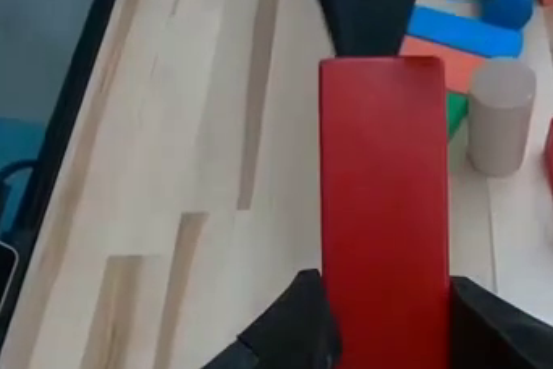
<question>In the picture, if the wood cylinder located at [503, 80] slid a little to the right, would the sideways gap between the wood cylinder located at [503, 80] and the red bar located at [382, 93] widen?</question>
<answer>yes</answer>
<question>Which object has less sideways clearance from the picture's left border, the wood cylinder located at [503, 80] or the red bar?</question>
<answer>the red bar</answer>
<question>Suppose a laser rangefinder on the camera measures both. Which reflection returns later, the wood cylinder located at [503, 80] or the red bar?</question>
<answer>the wood cylinder</answer>
